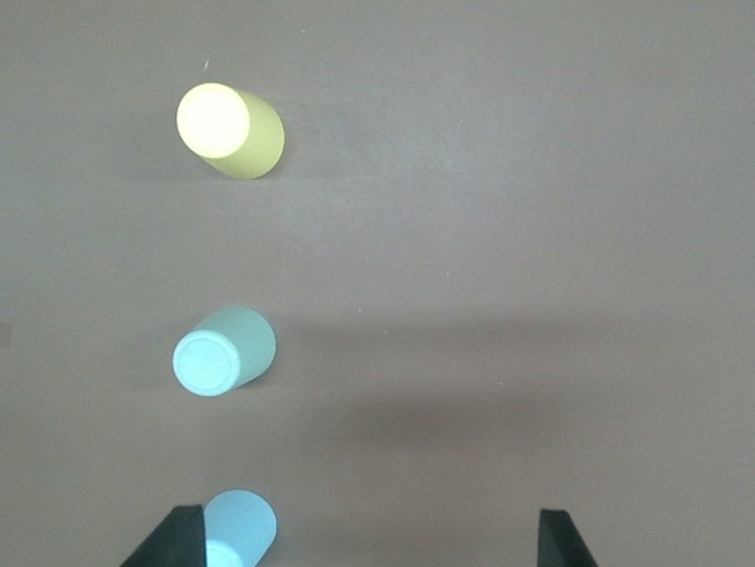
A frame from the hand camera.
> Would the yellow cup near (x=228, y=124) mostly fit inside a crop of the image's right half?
no
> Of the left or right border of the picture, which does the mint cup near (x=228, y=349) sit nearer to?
left
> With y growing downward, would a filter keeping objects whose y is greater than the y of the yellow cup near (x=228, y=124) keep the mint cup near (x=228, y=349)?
yes
